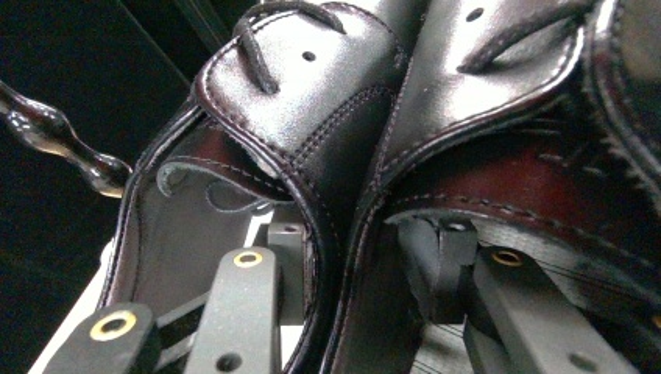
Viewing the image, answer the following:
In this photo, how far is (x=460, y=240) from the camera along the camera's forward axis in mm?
73

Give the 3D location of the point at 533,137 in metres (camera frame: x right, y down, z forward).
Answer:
(0.035, -0.008, 0.058)

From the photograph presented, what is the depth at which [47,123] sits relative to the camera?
11.8 centimetres

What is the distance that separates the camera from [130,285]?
0.108m

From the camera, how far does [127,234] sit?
12.1cm

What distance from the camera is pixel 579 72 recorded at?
68mm

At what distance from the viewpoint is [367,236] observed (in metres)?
0.073

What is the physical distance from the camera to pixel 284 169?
86 mm

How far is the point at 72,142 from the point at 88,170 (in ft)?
0.039

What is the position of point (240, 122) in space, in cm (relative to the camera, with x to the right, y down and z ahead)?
(-2.5, -1.8, 9.4)

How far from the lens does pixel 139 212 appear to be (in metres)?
0.122

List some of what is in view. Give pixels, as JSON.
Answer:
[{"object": "dark leather shoe", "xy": [312, 133]}]
